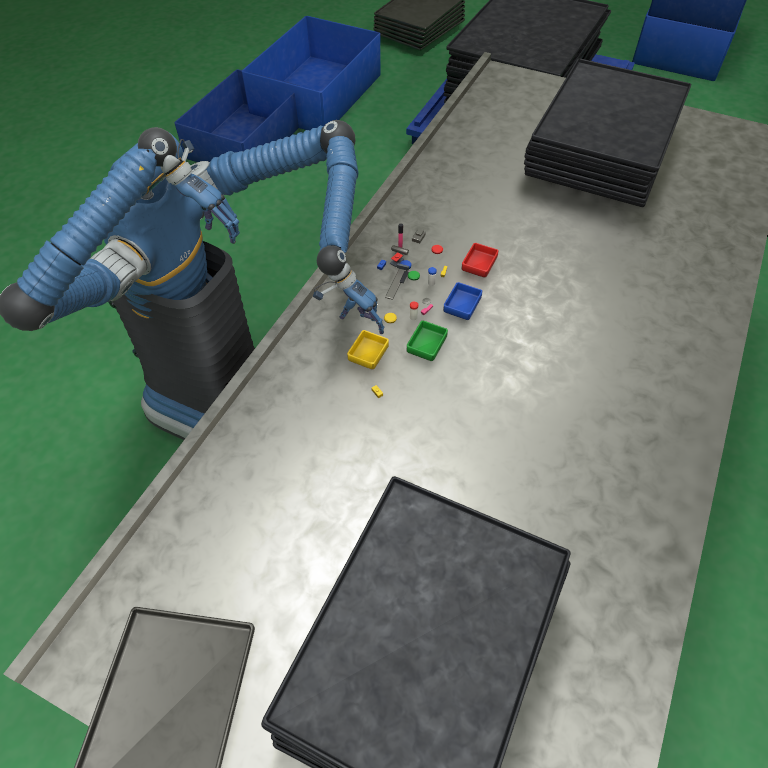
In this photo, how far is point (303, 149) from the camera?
2.13 metres

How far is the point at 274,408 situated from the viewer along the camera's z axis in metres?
2.06

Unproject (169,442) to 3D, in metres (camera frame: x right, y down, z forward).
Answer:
(-0.959, 0.262, 2.952)

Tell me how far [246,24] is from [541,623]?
17.419 feet

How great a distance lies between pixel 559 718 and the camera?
5.052ft

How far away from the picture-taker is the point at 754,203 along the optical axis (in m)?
2.65

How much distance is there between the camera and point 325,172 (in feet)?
13.51

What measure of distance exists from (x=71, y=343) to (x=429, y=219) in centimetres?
192.9

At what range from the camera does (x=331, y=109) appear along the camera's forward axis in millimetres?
4303

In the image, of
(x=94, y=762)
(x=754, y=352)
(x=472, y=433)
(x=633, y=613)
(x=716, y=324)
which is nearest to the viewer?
(x=94, y=762)

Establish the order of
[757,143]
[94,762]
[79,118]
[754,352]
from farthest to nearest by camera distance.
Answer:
[79,118]
[754,352]
[757,143]
[94,762]

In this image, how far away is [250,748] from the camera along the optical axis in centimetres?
150.6

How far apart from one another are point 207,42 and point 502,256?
3853 mm

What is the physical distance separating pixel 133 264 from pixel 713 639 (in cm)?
241.8

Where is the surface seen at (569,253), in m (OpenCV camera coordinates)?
(0.696, -0.490, 2.477)

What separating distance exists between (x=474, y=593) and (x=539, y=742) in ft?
1.25

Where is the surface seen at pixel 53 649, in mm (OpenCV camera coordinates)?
(-820, 658, 1638)

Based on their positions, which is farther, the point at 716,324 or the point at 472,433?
the point at 716,324

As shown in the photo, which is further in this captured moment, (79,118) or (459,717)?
(79,118)

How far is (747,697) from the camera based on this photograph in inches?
91.24

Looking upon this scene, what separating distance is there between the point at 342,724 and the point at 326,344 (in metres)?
1.21

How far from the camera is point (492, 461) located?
1.95 meters
